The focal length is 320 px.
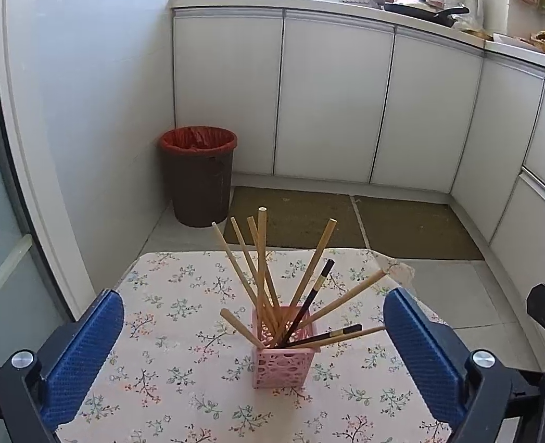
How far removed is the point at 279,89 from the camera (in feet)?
3.56

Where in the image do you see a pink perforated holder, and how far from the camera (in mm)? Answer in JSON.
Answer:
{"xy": [282, 360], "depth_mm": 355}

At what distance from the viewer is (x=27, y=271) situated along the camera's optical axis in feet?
1.06

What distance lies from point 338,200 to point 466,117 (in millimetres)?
656

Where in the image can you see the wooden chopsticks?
[261, 265]

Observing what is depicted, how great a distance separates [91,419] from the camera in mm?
310

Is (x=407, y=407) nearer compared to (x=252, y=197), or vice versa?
(x=407, y=407)

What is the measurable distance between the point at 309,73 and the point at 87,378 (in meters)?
1.14

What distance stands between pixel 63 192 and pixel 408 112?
1.15m

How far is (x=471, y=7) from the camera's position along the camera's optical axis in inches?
44.23

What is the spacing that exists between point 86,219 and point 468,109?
1.36 m

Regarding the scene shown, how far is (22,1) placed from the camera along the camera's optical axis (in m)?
0.21

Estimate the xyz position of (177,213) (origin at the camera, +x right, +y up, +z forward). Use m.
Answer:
(-0.338, 0.028, 1.109)

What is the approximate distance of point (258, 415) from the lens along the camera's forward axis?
0.36 meters

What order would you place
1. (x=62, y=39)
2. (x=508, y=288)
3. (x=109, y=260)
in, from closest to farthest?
1. (x=62, y=39)
2. (x=109, y=260)
3. (x=508, y=288)

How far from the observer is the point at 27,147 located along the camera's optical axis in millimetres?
289

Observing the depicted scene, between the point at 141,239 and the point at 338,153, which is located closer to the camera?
the point at 141,239

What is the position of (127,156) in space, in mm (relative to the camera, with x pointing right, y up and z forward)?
(-403, 178, 820)

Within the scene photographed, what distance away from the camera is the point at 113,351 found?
0.41m
